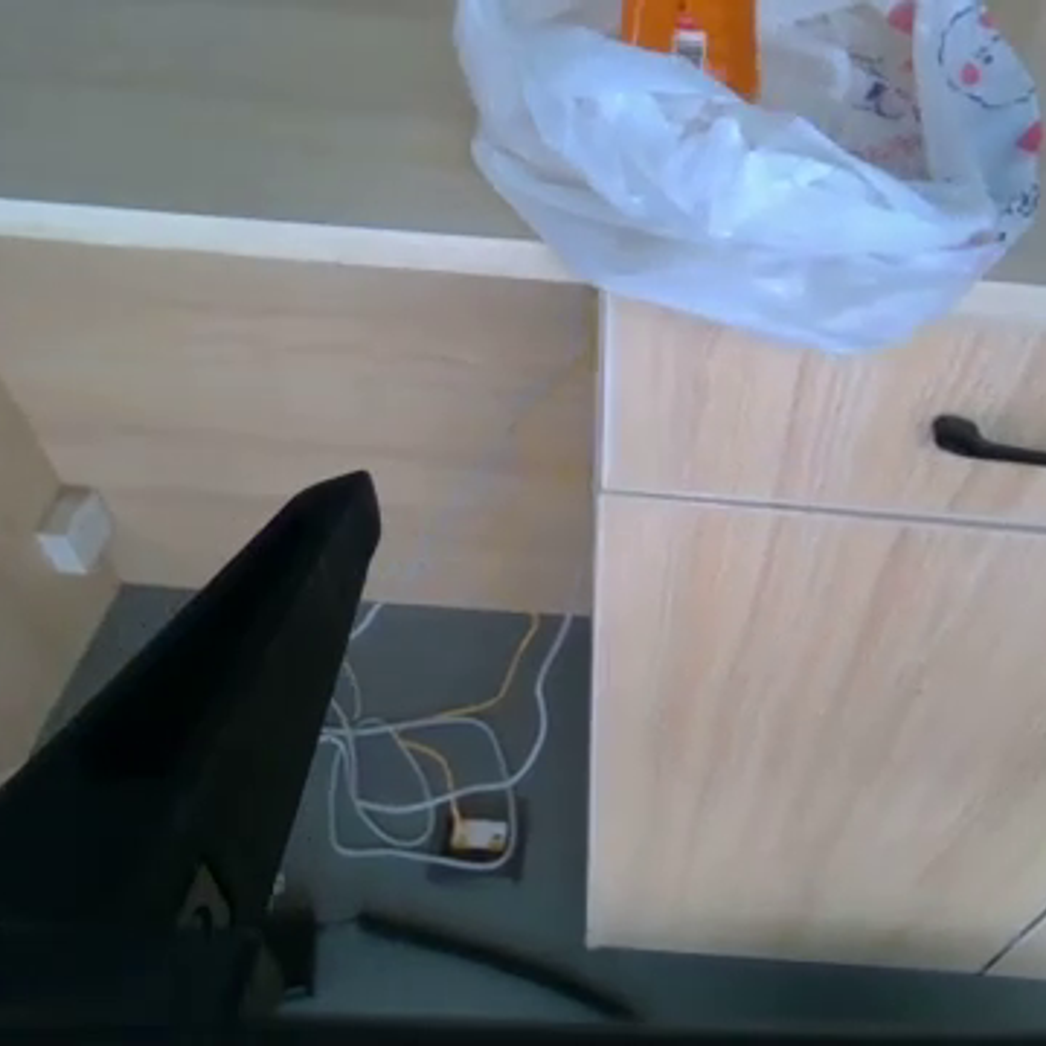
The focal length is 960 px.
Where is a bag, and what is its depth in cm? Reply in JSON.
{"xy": [800, 216], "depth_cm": 32.9}
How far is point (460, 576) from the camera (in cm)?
132.7
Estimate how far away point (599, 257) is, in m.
0.37
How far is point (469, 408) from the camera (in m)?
1.09
